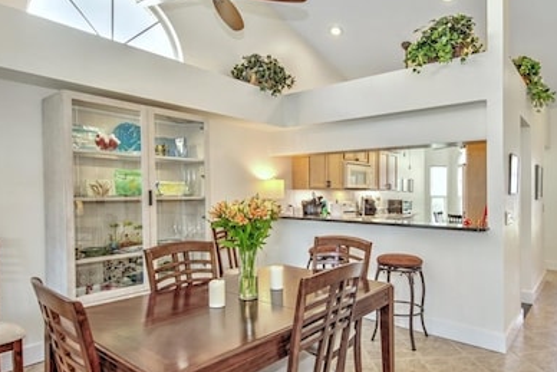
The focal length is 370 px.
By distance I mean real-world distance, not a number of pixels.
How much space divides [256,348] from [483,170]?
343 cm

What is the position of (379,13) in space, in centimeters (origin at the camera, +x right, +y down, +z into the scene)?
(132, -219, 474)

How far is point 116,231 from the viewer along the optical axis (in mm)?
3580

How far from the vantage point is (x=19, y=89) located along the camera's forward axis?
319cm

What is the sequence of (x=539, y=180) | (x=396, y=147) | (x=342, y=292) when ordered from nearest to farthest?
(x=342, y=292) → (x=396, y=147) → (x=539, y=180)

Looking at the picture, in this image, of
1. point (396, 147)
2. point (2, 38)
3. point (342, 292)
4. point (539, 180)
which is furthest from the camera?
point (539, 180)

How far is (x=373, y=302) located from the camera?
212 cm

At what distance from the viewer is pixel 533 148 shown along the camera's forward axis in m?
4.37

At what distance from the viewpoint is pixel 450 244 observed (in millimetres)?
3332

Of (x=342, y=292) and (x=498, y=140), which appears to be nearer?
(x=342, y=292)

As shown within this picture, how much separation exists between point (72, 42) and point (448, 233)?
348cm

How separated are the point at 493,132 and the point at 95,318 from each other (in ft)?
10.2

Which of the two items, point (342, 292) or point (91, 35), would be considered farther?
point (91, 35)

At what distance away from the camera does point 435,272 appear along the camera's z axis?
3.43m

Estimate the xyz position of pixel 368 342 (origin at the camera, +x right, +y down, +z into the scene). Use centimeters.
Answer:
(83, 142, 328)

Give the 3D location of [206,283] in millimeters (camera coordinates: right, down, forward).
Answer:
(-464, 652, 2520)

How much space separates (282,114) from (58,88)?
2.38m

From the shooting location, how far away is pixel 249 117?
4.40 metres

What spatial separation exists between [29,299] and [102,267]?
1.82 feet

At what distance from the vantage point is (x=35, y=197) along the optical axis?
3.25 meters

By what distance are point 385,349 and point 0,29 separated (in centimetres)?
324

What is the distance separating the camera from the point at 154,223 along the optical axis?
11.9 ft

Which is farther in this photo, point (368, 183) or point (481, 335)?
point (368, 183)
